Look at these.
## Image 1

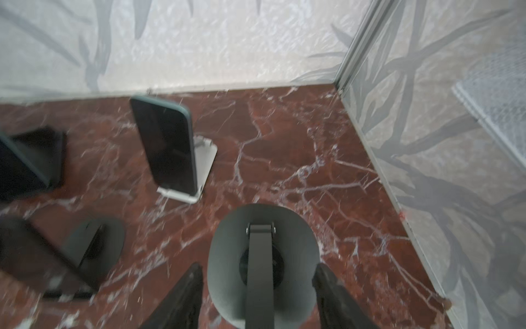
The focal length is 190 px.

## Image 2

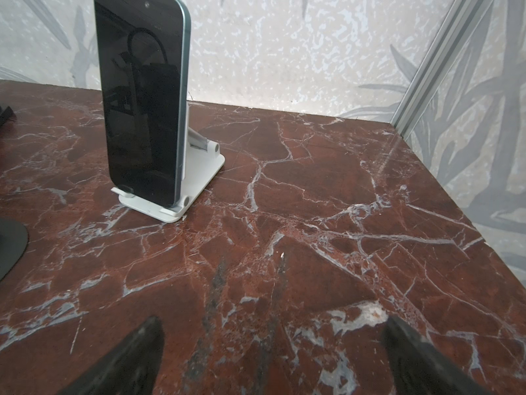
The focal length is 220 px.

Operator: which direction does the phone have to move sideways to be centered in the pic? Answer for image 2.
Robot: right
